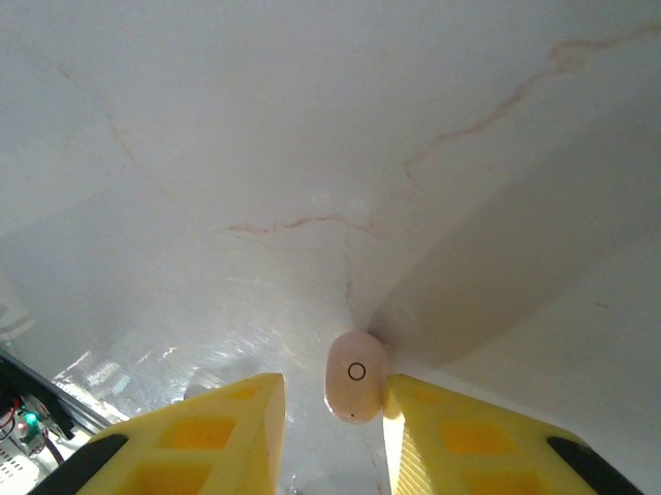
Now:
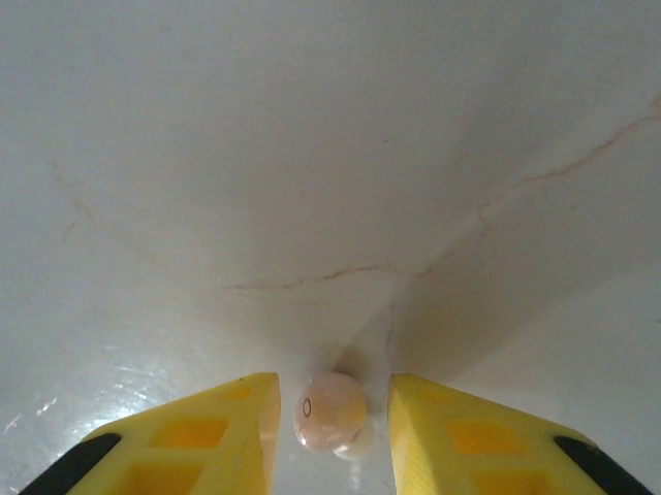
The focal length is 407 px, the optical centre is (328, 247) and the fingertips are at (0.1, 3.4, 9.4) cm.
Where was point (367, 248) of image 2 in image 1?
[318, 197]
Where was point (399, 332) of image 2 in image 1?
[354, 284]
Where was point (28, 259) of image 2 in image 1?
[94, 194]
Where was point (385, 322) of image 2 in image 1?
[342, 272]
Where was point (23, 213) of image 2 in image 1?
[90, 156]
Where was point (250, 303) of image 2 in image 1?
[240, 244]
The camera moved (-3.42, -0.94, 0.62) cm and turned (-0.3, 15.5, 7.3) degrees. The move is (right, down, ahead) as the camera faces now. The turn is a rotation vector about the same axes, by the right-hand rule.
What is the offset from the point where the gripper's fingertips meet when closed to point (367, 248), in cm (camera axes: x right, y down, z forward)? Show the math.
Same point in image 1: (318, 197)
Lens distortion: small
Without the rotation = (318, 197) rotated by (0.3, -15.5, -7.3) degrees = (198, 201)
Parallax in x = 198 − 367 = -169 px
Pixels from centre = 198 − 328 = -130 px
Depth = (focal length × move right − pixels from centre × move ahead) / parallax = (407 × (-3.42) − (-130) × 0.62) / (-169) = (-1391.94 − (-80.6)) / (-169) = -1311.34 / (-169) = 7.8 cm
Right of the camera = (x − centre x) × depth / focal length = (367 − 328) × 7.8 / 407 = 0.7 cm
Down from the camera = (y − centre y) × depth / focal length = (248 − 247) × 7.8 / 407 = 0.0 cm
Offset = (right, down, depth) − fingertips = (0.7, 0.0, 7.8) − (0.1, 3.4, 9.4) = (0.6, -3.4, -1.6) cm
Between the fingers? no
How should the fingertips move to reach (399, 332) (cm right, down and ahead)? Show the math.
Same point in image 1: (354, 284)
Lens distortion: small
Without the rotation = (354, 284) rotated by (0.3, -15.5, -7.3) degrees = (247, 286)
Parallax in x = 247 − 399 = -152 px
Pixels from centre = 247 − 328 = -81 px
Depth = (focal length × move right − pixels from centre × move ahead) / parallax = (407 × (-3.42) − (-81) × 0.62) / (-152) = (-1391.94 − (-50.22)) / (-152) = -1341.72 / (-152) = 8.8 cm
Right of the camera = (x − centre x) × depth / focal length = (399 − 328) × 8.8 / 407 = 1.5 cm
Down from the camera = (y − centre y) × depth / focal length = (332 − 247) × 8.8 / 407 = 1.8 cm
Offset = (right, down, depth) − fingertips = (1.5, 1.8, 8.8) − (0.1, 3.4, 9.4) = (1.4, -1.6, -0.6) cm
Between the fingers? maybe
